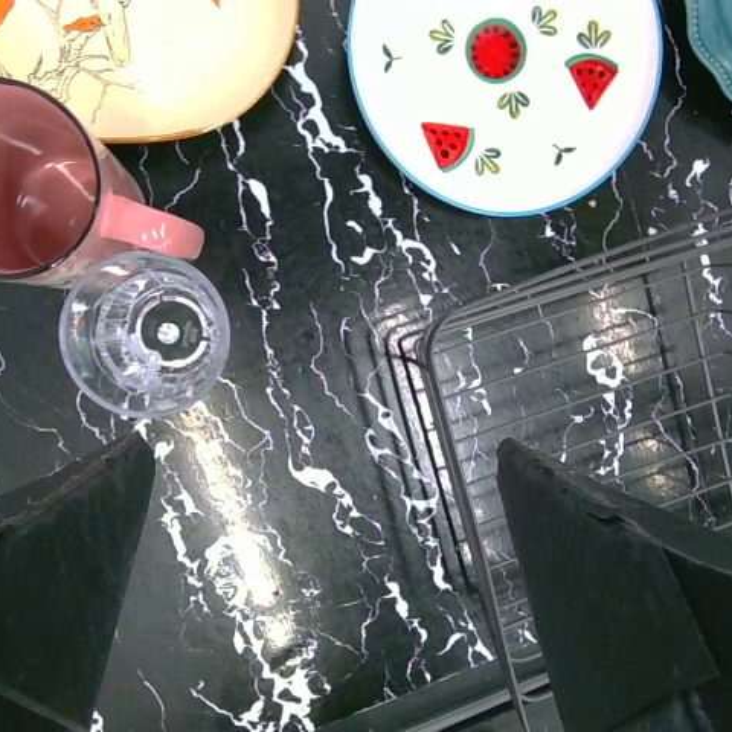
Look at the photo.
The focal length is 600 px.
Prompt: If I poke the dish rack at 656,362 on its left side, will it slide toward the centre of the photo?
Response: no

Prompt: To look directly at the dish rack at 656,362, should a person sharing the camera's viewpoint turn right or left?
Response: right

